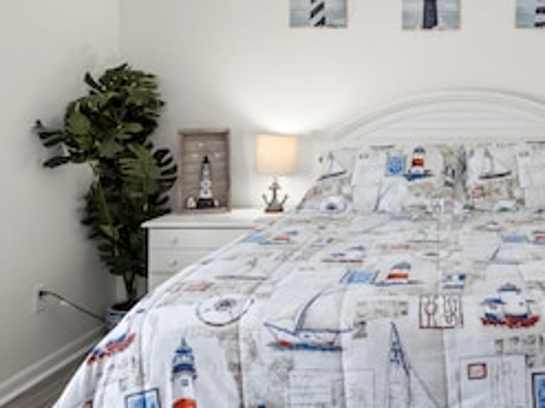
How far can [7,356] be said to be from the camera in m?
3.47

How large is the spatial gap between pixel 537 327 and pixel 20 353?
8.73 feet

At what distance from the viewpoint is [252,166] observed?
13.3 feet

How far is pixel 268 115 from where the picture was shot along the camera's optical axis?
3.99 m

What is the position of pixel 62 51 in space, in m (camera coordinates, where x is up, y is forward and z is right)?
(0.82, 3.68, -1.04)

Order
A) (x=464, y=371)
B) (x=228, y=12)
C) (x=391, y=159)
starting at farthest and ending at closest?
1. (x=228, y=12)
2. (x=391, y=159)
3. (x=464, y=371)

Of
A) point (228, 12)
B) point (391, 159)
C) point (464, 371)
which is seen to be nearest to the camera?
point (464, 371)

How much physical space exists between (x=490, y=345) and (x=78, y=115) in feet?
8.46

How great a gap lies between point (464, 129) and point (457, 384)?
86.7 inches

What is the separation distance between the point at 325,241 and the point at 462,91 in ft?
4.87

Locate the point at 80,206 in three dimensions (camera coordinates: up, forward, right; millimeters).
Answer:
(20, 3980, -989)

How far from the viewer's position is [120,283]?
436 centimetres

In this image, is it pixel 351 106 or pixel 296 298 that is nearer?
pixel 296 298

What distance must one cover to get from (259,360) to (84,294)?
2.49m

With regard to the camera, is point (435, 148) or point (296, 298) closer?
point (296, 298)

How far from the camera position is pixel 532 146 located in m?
3.22

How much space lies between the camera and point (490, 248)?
2319 mm

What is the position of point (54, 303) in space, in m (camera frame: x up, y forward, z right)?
(-0.47, 3.78, -1.03)

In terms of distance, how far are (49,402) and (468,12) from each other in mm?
2876

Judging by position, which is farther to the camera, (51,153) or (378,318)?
(51,153)

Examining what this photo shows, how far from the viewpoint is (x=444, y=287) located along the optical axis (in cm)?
187

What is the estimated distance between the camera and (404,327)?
171 cm

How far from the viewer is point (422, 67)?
3672mm
